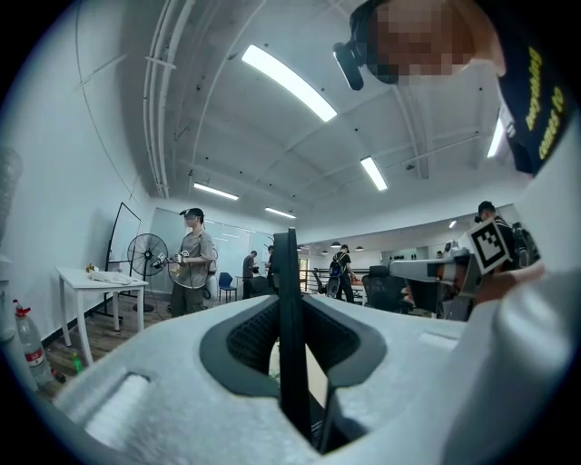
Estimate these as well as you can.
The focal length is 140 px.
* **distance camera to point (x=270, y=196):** 4.89 metres
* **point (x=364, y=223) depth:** 4.16 metres
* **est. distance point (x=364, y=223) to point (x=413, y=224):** 1.49 metres
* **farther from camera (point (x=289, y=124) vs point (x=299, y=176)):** Point (x=299, y=176)
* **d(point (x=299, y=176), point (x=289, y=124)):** 1.77 metres
